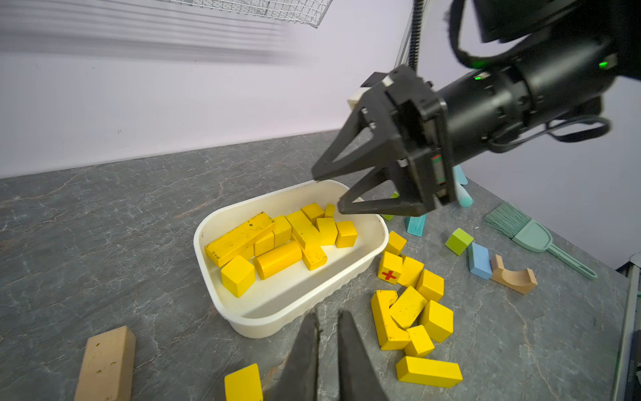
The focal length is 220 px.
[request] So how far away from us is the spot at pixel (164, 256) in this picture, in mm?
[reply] 313 millimetres
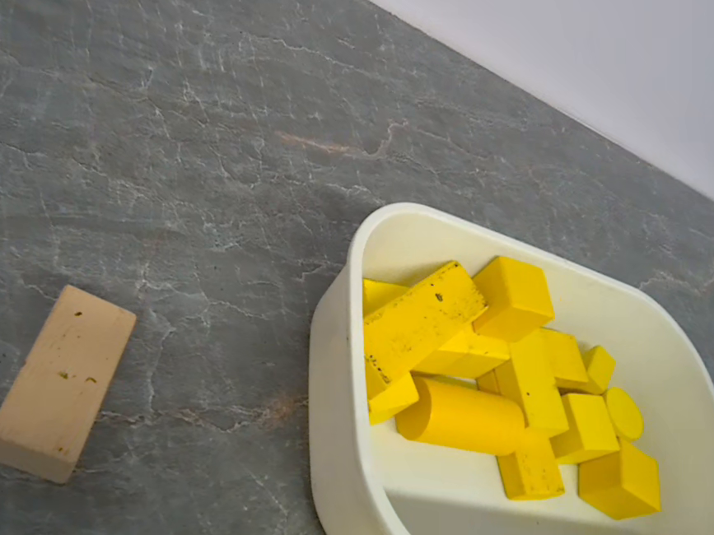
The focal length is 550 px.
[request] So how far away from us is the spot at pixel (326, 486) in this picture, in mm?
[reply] 224 millimetres
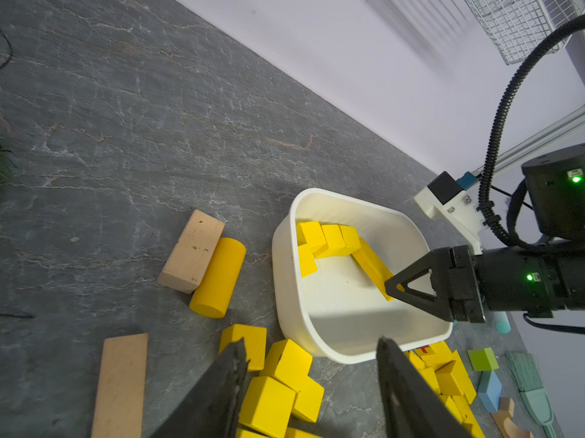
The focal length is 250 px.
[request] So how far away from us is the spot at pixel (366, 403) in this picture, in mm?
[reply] 268 millimetres
